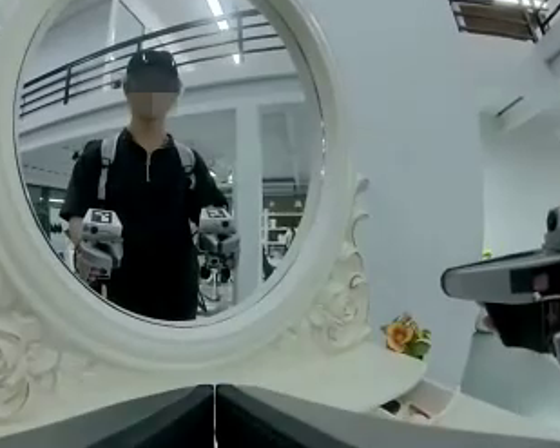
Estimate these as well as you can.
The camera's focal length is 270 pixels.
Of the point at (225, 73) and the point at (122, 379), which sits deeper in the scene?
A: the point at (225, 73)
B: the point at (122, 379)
A
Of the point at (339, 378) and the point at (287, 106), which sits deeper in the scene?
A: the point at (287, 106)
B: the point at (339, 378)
A
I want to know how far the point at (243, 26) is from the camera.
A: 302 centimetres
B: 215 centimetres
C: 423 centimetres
A
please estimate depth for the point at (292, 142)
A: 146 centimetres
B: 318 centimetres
B
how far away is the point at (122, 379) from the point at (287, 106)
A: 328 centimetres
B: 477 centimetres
A
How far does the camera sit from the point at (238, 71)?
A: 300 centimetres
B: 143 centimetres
A
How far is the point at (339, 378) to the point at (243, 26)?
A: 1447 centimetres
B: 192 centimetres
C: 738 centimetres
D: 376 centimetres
D
